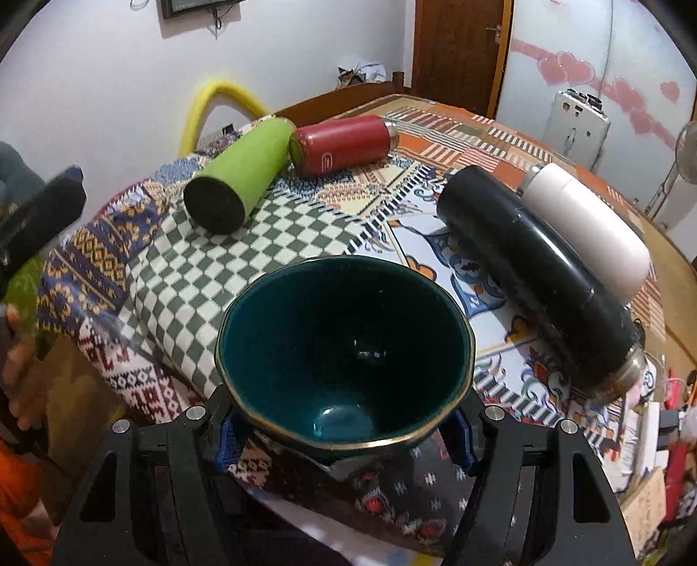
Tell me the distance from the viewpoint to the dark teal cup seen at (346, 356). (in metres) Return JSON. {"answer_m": 0.116}
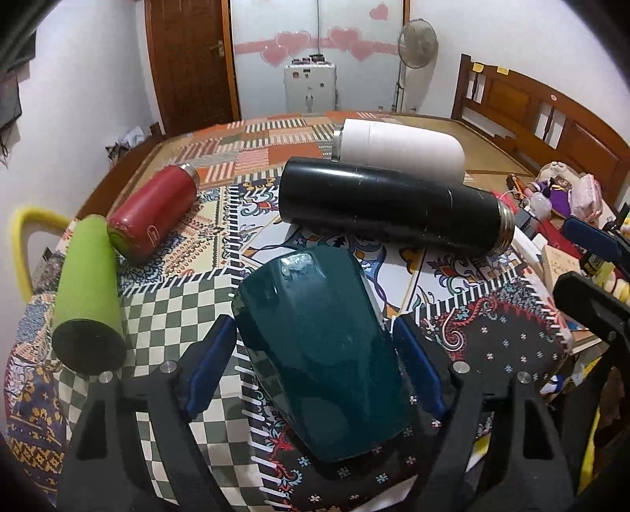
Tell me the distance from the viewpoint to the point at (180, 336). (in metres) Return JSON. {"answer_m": 0.152}
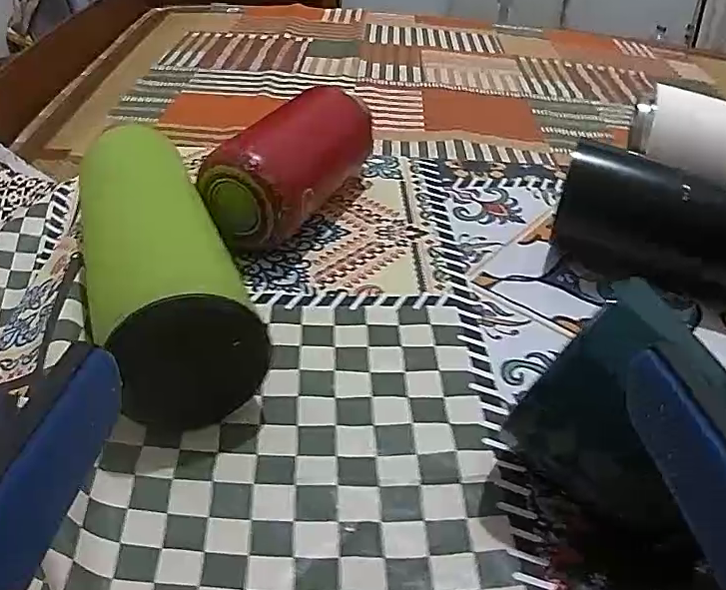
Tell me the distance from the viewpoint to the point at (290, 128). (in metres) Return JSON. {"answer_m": 0.319}
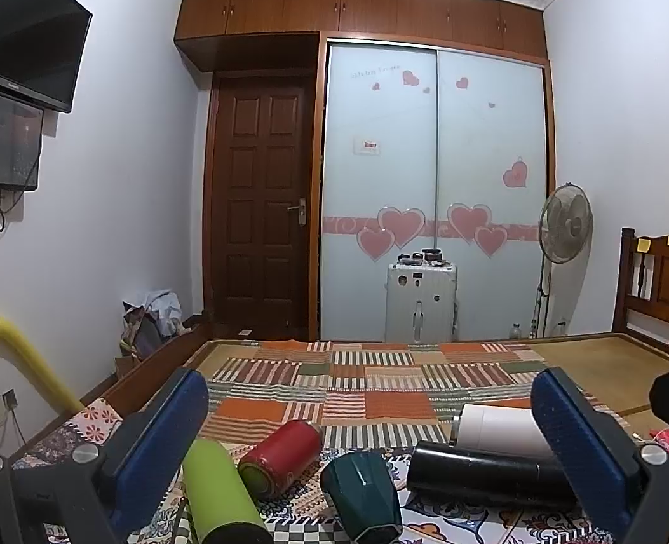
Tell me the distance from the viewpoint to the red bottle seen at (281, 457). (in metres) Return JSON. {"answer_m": 0.396}
